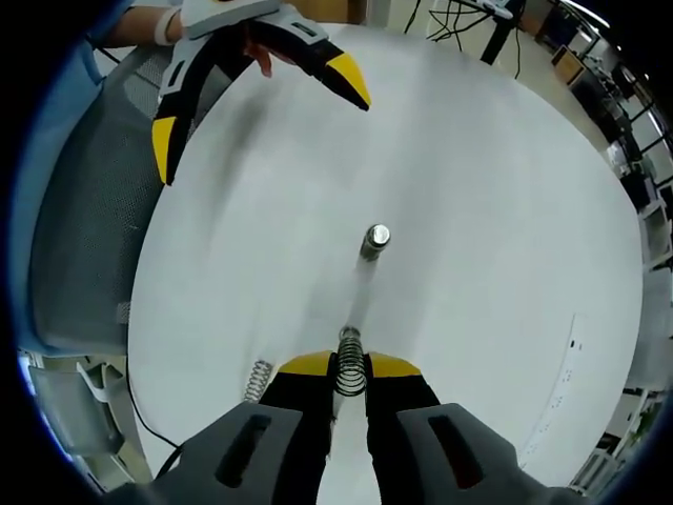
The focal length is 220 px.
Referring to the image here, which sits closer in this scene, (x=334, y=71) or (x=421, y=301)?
(x=334, y=71)

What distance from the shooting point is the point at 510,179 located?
0.658ft

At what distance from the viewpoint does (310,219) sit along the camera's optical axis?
0.623ft

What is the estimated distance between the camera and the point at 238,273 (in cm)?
18.2

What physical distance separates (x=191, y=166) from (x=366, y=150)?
0.201 m

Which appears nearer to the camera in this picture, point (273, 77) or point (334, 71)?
point (334, 71)

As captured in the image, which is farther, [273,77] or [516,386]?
[273,77]

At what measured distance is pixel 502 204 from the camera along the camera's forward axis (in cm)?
19.5

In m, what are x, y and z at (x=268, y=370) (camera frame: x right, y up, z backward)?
(-0.065, -0.096, -0.163)

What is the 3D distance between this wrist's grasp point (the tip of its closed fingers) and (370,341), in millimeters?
52

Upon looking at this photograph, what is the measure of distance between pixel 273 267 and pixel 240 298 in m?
0.042

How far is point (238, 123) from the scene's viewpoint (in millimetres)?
209

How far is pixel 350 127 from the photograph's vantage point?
206 millimetres

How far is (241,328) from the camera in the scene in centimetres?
17.5

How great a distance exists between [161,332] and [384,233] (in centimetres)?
24.9

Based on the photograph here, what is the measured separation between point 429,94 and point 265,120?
209 millimetres

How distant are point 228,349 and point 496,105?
0.466 meters

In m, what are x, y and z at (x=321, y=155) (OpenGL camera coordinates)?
(-0.024, 0.099, -0.200)

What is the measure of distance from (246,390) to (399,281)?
0.560ft

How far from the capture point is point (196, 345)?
170mm

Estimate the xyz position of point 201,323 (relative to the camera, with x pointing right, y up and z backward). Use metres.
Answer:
(-0.139, -0.064, -0.174)

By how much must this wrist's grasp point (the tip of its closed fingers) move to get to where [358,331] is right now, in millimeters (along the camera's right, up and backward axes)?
(6, 1, -49)

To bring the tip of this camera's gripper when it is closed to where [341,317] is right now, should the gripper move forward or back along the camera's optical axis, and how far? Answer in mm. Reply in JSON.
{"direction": "forward", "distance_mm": 52}

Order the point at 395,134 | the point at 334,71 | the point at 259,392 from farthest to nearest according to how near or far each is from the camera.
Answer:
1. the point at 395,134
2. the point at 259,392
3. the point at 334,71

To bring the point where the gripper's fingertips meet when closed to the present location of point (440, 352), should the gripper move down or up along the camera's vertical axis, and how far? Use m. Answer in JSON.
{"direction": "down", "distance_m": 0.023}

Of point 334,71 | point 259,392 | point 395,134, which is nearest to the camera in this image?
point 334,71

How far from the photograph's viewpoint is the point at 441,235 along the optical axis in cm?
18.9
